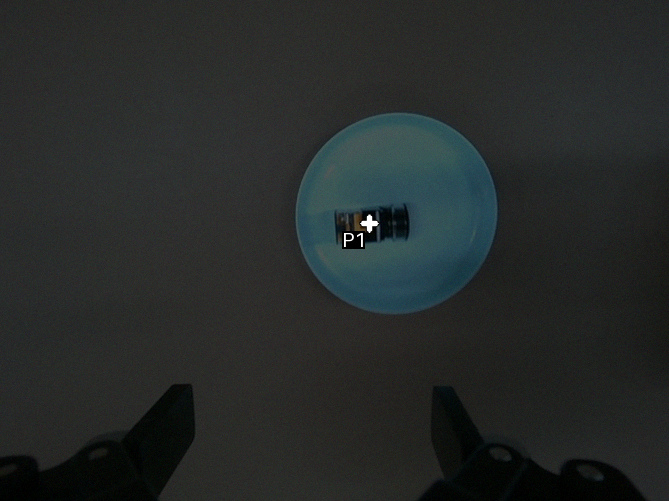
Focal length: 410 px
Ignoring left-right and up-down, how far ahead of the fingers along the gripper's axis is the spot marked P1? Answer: 0.196 metres.
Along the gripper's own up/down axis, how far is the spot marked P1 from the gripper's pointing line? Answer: Up by 0.072 metres.
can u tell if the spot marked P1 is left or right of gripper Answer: Right.
